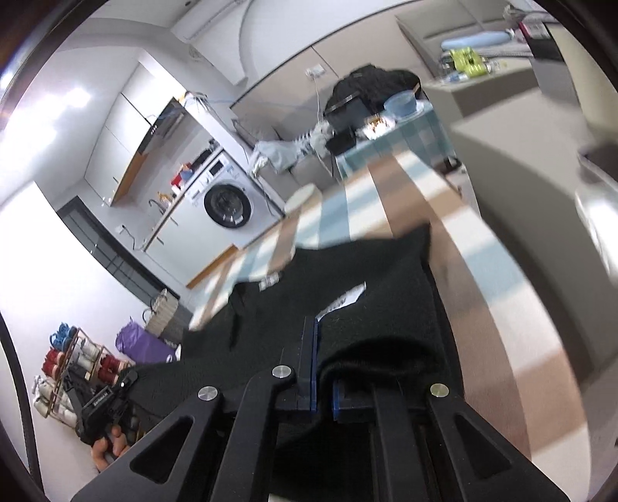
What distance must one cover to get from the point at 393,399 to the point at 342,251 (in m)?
0.27

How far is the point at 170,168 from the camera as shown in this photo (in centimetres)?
245.1

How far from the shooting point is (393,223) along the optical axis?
1.042 ft

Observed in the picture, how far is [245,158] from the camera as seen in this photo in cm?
191.5

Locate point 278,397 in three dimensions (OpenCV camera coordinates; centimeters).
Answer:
(-1.3, 4.3, 7.0)

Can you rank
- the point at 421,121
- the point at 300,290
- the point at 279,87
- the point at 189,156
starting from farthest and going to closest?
the point at 189,156 > the point at 279,87 > the point at 421,121 > the point at 300,290

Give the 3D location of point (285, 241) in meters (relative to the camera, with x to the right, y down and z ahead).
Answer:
(-0.075, -0.060, 0.532)

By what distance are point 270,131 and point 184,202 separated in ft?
3.85

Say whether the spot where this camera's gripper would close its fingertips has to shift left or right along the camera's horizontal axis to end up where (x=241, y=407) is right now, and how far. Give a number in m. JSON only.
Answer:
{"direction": "left", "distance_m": 0.025}

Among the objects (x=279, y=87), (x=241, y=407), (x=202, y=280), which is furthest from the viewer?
(x=202, y=280)

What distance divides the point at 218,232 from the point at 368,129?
1.97m

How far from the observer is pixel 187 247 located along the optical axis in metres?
2.60

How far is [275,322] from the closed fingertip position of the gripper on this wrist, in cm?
20.8

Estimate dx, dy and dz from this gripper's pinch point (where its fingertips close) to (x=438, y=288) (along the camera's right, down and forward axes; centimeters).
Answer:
(11.4, -1.7, 7.6)

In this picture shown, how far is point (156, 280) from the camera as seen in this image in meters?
2.72

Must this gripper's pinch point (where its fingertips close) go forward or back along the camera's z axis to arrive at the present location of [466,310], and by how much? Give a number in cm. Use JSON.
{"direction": "forward", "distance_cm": 4.2}

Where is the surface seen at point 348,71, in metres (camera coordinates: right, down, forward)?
(0.304, -2.001, 1.769)

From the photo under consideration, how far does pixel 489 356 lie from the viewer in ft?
0.44

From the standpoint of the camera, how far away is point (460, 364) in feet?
0.48

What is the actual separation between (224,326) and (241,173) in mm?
1932

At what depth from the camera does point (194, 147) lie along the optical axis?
90.73 inches

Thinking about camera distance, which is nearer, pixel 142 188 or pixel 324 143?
pixel 324 143

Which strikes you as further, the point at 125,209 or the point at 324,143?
the point at 125,209

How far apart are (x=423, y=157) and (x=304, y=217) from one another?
807mm

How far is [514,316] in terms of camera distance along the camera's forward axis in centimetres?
13.6

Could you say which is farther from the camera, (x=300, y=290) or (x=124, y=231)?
(x=124, y=231)

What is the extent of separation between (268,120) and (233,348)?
7.971 feet
